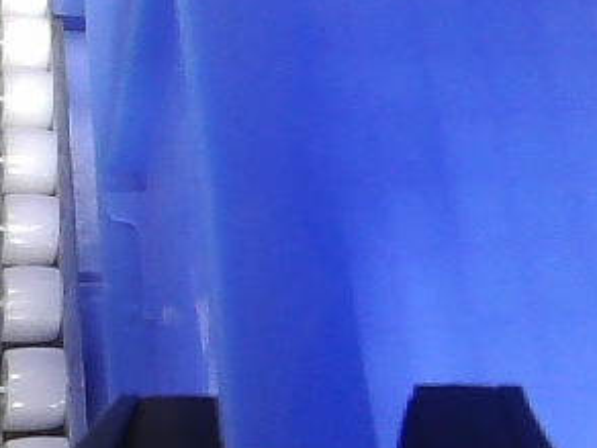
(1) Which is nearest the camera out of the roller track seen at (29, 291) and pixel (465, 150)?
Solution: Pixel (465, 150), I think.
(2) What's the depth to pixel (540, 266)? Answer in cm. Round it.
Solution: That's 29 cm.
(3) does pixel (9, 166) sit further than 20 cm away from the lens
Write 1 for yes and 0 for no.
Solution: 1
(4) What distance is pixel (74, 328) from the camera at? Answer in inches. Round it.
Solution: Around 16 in.
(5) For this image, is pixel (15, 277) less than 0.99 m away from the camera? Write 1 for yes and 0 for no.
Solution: 1
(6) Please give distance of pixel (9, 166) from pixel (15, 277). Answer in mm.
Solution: Just about 58 mm.
